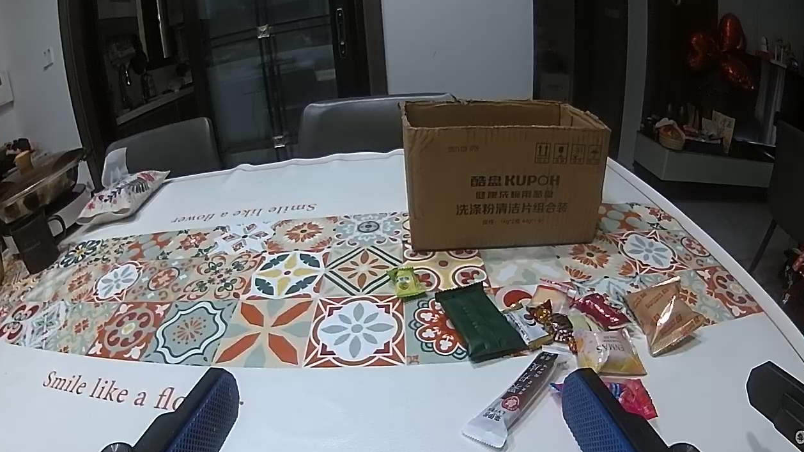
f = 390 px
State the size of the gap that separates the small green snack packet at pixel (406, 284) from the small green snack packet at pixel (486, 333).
2.0cm

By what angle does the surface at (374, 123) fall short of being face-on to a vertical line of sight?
60°

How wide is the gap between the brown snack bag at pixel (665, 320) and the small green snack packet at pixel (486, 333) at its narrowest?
11.7cm

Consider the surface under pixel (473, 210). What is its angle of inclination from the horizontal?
88°

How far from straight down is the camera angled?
62°

